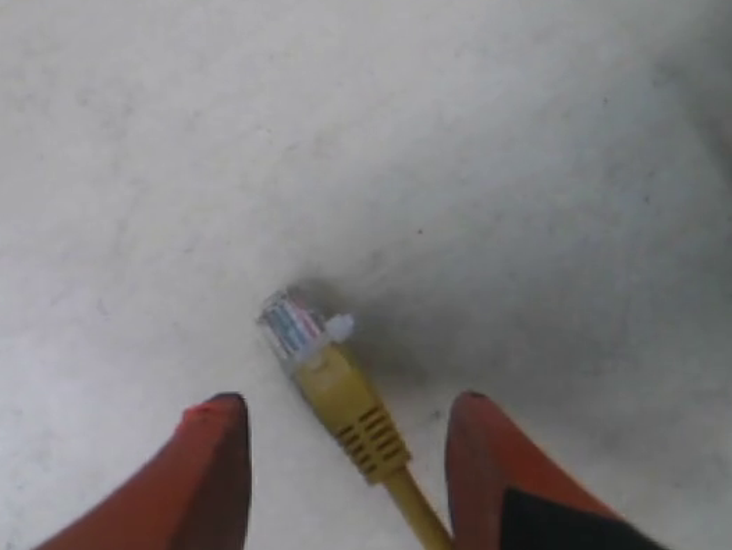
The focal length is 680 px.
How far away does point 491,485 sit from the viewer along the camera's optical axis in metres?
0.093

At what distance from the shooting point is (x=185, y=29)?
129 millimetres

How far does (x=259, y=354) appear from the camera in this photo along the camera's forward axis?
0.138 m

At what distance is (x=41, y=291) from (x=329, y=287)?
0.057 meters

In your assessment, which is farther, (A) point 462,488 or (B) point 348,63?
(B) point 348,63

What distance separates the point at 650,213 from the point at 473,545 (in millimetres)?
76

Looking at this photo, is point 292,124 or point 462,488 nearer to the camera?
point 462,488

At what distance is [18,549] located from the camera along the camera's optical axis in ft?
0.462

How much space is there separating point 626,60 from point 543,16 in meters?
0.019

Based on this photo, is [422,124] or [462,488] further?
[422,124]

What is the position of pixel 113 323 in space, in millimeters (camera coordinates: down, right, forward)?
(10, -50, 136)

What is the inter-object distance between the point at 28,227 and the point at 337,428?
7.2 cm

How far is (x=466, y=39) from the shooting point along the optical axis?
0.133 meters

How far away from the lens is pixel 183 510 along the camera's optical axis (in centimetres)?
7.9

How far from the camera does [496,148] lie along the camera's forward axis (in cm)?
13.6

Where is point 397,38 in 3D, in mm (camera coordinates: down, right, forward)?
(-46, 6, 132)

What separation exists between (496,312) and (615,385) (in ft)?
0.096

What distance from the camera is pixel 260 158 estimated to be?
5.24 inches

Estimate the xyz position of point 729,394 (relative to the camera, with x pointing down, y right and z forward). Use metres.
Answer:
(0.025, 0.075, 0.146)

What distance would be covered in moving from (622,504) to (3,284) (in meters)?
0.134

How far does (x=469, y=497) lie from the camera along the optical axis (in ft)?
0.343
